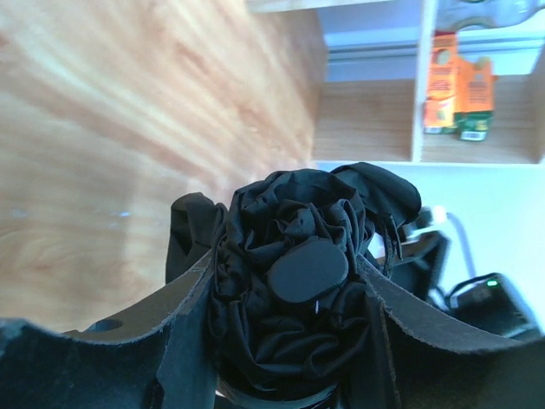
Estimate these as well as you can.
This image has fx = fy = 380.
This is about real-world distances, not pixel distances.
The straight-line distance between the spot at pixel x=380, y=159 and the spot at pixel x=224, y=256 is 0.666 m.
The straight-line distance between the spot at pixel x=269, y=379 and the spot at pixel x=448, y=146 is 0.709 m.
The straight-line distance between the spot at pixel x=368, y=273 and the spot at pixel x=285, y=203 is 0.038 m.
The spot at pixel x=309, y=126 is at a depth of 0.759 m.
Measured from the camera, the spot at pixel x=368, y=273 is 0.112 m away.
How much farther the spot at pixel x=285, y=203 is than the spot at pixel x=269, y=379 from the camera: 0.026 m.
From the camera's viewpoint, the closer of the spot at pixel x=224, y=256 and the spot at pixel x=448, y=146 is the spot at pixel x=224, y=256.
From the viewpoint of this photo, the spot at pixel x=380, y=159 is 0.738 m away.
